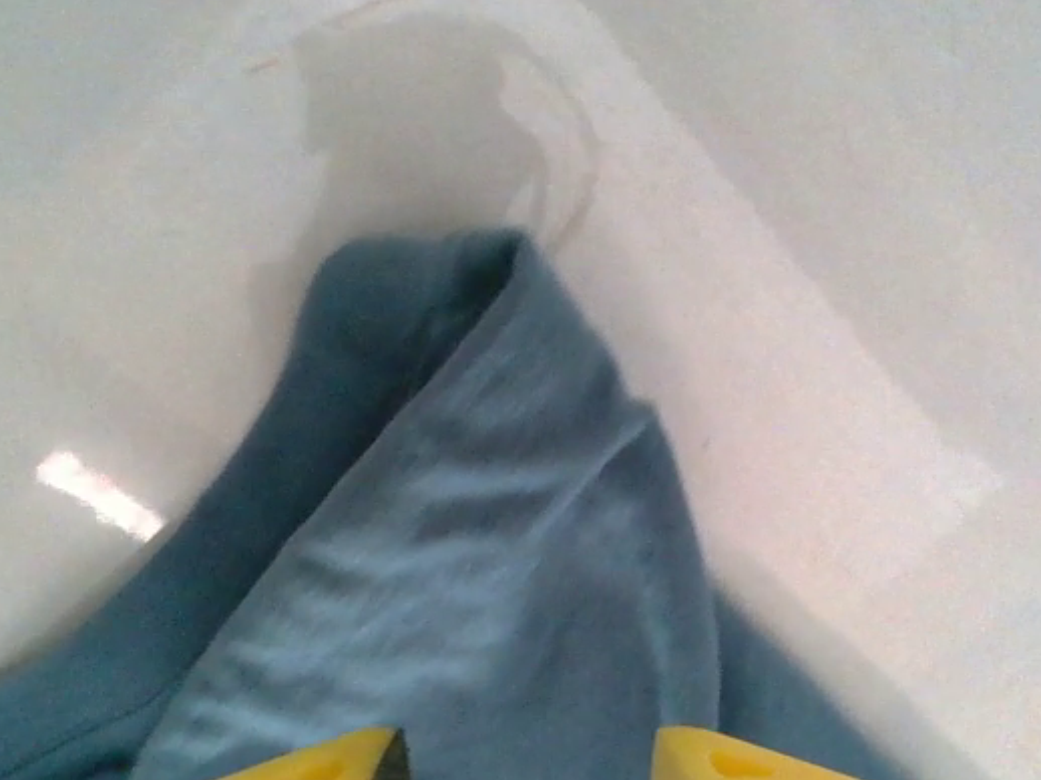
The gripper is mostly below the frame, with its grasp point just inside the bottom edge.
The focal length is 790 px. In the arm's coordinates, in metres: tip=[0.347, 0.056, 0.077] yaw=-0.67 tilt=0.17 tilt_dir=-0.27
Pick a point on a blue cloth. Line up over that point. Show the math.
Blue cloth: at (477, 575)
Spot straight below the gripper: (487, 596)
Gap right in the image ≈ -0.002 m
Gap up in the image ≈ 0.005 m
Image right, in the arm's axes = (cos(yaw), sin(yaw)) = (cos(-0.67), sin(-0.67)) = (0.784, -0.621)
Image up, in the arm's axes = (-sin(yaw), cos(yaw)) = (0.621, 0.784)
Move = gap right · image right + gap up · image up = -0.002 · (0.784, -0.621) + 0.005 · (0.621, 0.784) = (0.002, 0.005) m
Goal = tip + move = (0.347, 0.056) + (0.002, 0.005) = (0.349, 0.061) m
Distance to move = √(0.002² + 0.005²) = 0.005 m
Lined up before the move (within 0.02 m)? 0.005 < 0.02, so yes
